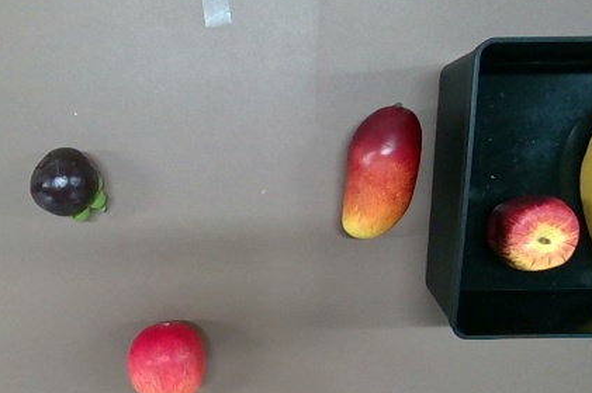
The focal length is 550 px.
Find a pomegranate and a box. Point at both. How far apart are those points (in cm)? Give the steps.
Pomegranate: at (169, 360), depth ≈ 50.7 cm
Box: at (449, 194), depth ≈ 46.7 cm
Gap in the image plane ≈ 28.7 cm
Depth gap = 50.7 - 46.7 = 4.0 cm
Straight-line distance = sqrt(gap in the image plane^2 + depth gap^2) = sqrt(28.7^2 + 4.0^2) = 29.0 cm
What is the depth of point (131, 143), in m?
0.518
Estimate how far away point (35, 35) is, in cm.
49.6
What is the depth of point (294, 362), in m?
0.573
